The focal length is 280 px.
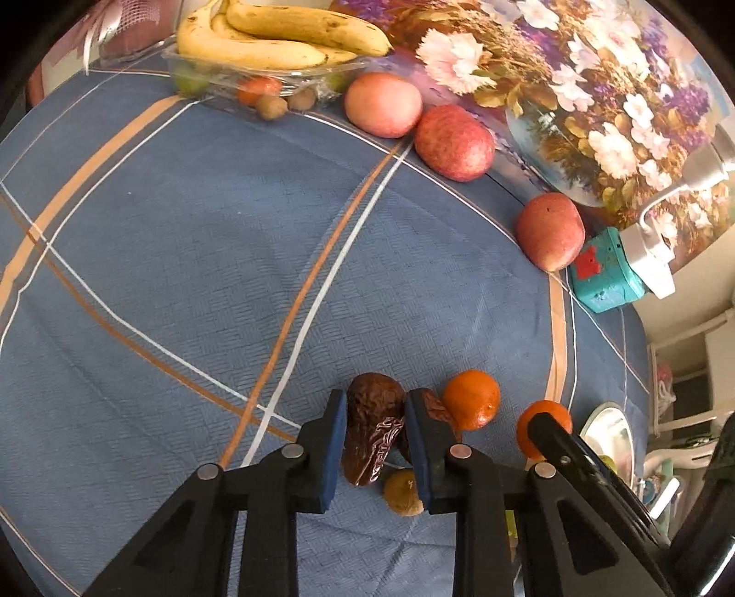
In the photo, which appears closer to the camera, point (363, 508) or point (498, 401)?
point (363, 508)

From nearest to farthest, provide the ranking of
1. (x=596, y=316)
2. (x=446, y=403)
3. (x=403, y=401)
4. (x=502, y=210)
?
(x=403, y=401) → (x=446, y=403) → (x=502, y=210) → (x=596, y=316)

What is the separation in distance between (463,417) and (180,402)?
0.485 ft

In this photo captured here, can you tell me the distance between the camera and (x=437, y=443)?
79mm

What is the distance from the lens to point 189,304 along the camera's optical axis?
0.410 ft

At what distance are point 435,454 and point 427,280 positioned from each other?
0.13 m

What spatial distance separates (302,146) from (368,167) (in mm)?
56

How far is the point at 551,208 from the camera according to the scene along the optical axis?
20.6cm

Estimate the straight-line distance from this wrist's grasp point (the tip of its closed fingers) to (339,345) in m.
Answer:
0.03

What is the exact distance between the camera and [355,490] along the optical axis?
0.13m

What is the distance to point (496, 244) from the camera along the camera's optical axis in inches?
8.97

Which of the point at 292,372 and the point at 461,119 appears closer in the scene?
the point at 292,372

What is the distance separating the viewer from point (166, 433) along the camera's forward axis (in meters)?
0.10

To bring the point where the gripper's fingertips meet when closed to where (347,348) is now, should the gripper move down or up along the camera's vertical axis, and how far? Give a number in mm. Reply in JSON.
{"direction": "up", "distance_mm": 21}

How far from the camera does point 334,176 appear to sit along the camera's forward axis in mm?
183

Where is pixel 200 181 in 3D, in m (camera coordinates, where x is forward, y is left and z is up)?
(0.145, 0.113, 0.094)

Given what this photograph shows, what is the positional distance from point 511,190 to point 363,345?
0.27 m

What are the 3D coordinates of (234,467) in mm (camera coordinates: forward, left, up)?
(111, 66, -70)

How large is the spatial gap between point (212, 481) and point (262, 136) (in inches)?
8.82

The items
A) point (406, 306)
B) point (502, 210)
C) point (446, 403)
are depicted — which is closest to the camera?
point (446, 403)

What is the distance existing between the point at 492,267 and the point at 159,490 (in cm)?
27.1

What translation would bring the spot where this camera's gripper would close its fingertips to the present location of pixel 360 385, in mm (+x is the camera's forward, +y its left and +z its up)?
(-10, 5, 7)

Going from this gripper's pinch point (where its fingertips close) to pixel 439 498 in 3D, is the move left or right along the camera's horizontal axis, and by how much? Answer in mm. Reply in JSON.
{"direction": "right", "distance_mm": 17}

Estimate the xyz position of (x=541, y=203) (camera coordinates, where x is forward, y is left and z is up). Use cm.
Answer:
(21.4, -16.1, 11.3)

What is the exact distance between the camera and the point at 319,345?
0.480 feet

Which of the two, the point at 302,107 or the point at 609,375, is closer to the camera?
the point at 302,107

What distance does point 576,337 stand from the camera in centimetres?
23.9
